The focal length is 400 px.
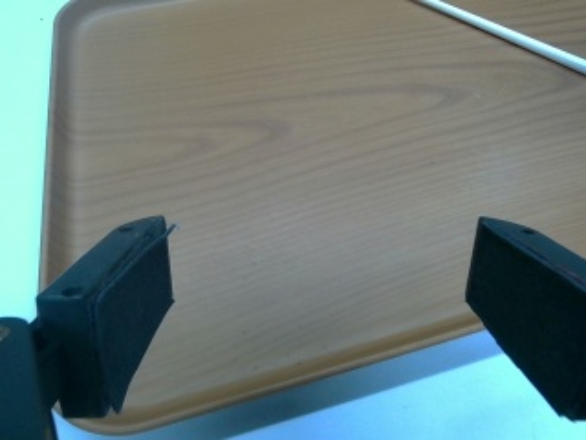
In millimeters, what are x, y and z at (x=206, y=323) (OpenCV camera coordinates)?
(-34, 40, 153)

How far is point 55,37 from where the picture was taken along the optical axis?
0.232m

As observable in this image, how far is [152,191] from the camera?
7.27 inches

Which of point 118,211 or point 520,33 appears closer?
point 118,211

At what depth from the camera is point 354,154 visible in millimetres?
198

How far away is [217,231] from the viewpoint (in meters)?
0.174

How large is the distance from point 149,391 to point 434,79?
8.37 inches

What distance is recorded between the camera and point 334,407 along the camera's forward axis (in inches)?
5.46

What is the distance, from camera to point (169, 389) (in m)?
0.140

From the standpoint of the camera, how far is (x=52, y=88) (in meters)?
0.207

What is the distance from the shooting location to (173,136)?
0.203 meters

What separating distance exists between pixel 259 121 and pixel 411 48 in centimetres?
10.9

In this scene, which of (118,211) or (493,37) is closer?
(118,211)

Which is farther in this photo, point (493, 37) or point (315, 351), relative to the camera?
point (493, 37)

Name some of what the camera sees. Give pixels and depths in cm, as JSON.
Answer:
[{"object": "bare tray", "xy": [334, 138], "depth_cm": 20.4}, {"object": "stick", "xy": [533, 48], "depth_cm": 24.0}]

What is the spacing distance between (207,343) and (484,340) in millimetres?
105

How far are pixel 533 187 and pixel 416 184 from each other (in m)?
0.055

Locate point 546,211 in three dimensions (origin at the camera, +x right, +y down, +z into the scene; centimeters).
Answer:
(11.5, -0.4, 18.3)
